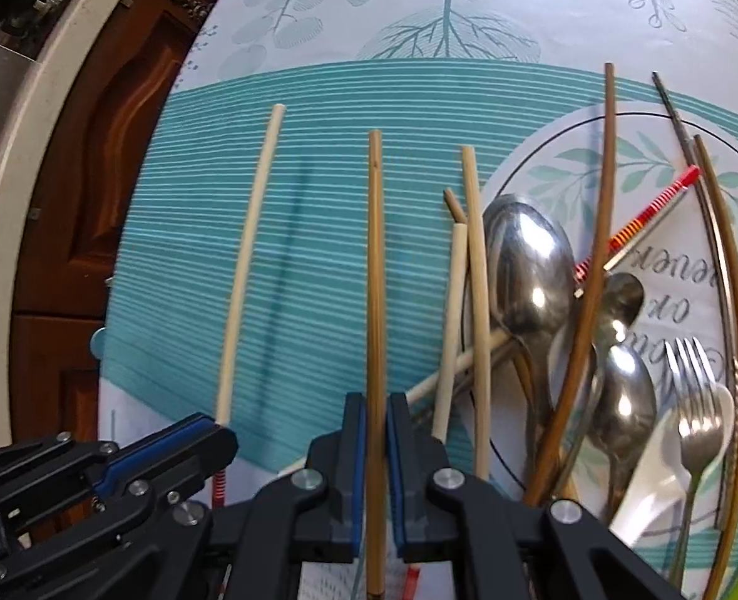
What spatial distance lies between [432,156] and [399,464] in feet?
0.445

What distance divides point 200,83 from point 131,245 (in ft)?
0.431

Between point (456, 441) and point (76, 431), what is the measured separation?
1.373 feet

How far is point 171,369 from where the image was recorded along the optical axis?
0.214 meters

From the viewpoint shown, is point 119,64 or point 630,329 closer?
point 630,329

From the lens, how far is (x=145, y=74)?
1.030 ft

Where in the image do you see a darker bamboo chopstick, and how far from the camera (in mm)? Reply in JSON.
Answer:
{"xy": [374, 274], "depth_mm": 130}

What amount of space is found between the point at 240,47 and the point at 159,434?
0.845 ft

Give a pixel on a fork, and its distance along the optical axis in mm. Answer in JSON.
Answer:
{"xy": [695, 393], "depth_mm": 112}

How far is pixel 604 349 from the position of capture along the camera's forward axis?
0.130 meters

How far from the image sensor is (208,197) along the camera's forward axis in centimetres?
21.5

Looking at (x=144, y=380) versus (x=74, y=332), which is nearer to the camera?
(x=144, y=380)

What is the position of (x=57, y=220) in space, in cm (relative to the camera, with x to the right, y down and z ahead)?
(-29.7, -7.6, 27.0)

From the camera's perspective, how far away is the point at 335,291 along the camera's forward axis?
178 millimetres

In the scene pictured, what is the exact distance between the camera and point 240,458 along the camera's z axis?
190 millimetres

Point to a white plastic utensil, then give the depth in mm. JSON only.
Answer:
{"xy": [655, 475], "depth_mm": 112}

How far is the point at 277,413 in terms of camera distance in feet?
0.602

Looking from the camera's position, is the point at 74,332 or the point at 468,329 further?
the point at 74,332

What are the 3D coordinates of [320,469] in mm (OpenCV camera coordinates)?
(-12, 41, 86)

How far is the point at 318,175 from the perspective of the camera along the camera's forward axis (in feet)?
0.617
